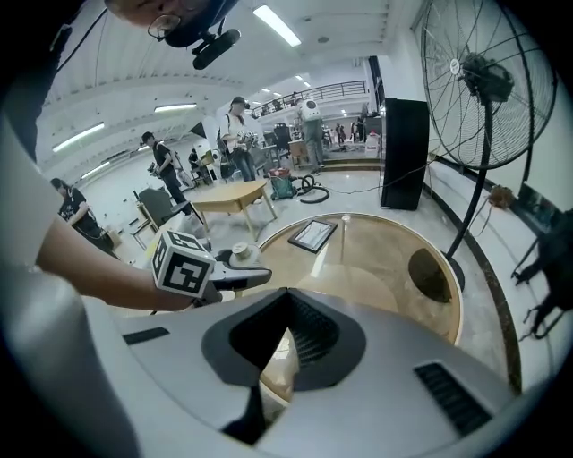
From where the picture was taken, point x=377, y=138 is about 246.3 centimeters away.
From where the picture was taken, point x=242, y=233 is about 149.5 centimeters away.
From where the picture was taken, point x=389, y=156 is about 100.9 centimeters away.
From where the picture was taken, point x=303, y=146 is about 313.5 centimeters away.
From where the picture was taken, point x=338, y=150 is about 366.5 centimeters away.
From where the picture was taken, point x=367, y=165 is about 254.6 centimeters away.
